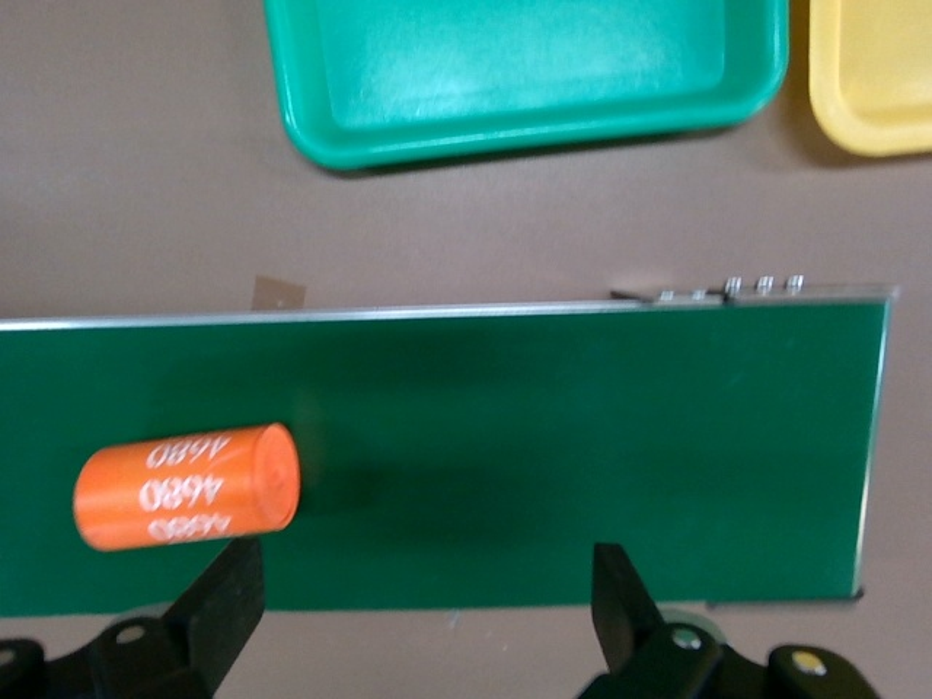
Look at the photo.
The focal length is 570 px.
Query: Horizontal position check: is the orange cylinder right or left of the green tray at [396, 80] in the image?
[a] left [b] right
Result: [a] left
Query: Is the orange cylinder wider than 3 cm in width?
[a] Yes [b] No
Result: [a] Yes
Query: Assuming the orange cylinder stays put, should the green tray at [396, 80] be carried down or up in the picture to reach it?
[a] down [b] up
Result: [a] down
